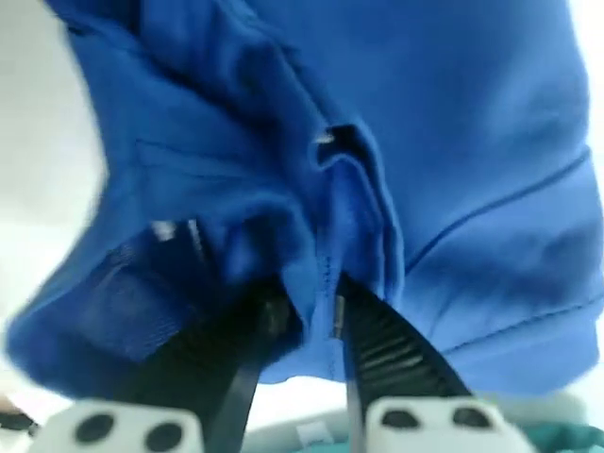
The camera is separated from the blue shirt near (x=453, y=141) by 11.4 centimeters.
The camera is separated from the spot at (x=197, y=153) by 12.7 centimeters.
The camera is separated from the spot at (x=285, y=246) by 12.9 centimeters.
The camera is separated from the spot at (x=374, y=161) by 11.9 centimeters.
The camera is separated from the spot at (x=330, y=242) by 12.9 centimeters.
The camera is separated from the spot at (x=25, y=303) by 17.6 centimeters.
